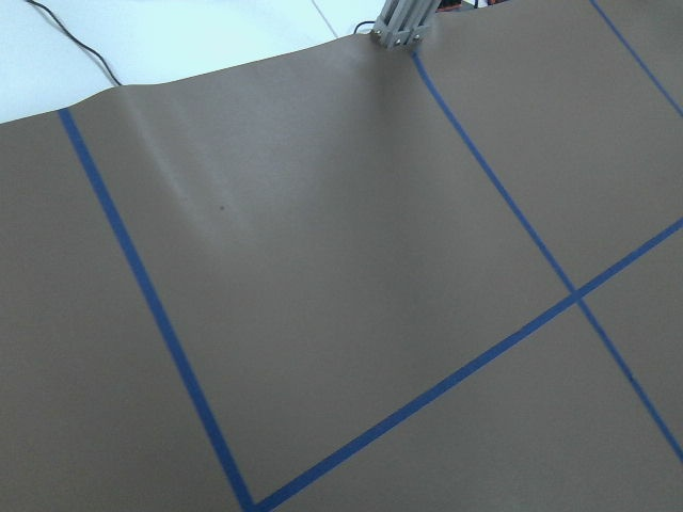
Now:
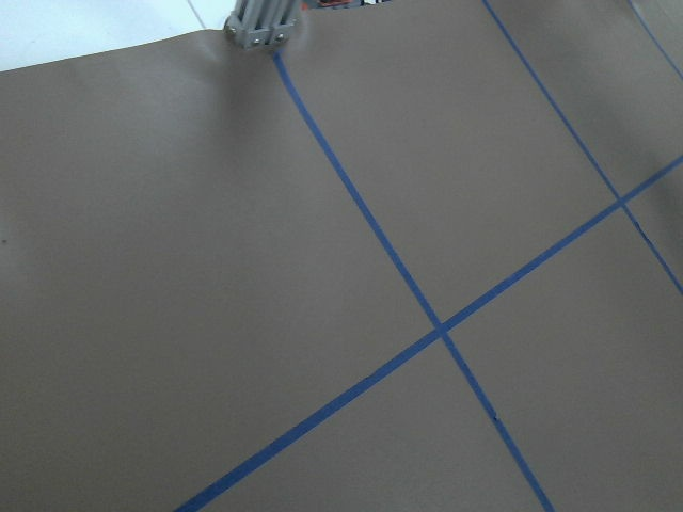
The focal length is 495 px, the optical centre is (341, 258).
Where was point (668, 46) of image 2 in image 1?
out of view
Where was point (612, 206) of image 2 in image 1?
out of view
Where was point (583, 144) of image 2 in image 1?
out of view
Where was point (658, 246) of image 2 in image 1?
out of view
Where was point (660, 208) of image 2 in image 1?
out of view
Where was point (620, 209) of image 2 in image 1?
out of view
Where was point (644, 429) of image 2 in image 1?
out of view
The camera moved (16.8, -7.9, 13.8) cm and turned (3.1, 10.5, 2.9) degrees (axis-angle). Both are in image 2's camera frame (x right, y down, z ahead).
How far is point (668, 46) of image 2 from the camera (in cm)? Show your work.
In image 1: out of view, so can't triangulate
Estimated depth: about 82.8 cm
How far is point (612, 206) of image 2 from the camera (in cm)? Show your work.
In image 1: out of view, so can't triangulate
Estimated depth: about 64.4 cm
